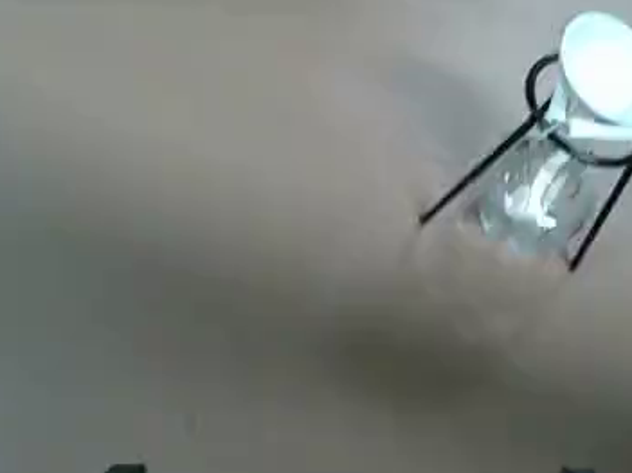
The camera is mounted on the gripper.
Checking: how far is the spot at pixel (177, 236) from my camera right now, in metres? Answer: 0.44 m
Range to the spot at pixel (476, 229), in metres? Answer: 0.49 m
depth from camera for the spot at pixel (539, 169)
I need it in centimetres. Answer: 48 cm
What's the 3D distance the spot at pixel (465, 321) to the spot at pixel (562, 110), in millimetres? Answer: 154 mm
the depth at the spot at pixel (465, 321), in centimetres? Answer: 45 cm
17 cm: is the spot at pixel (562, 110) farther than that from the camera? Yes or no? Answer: yes
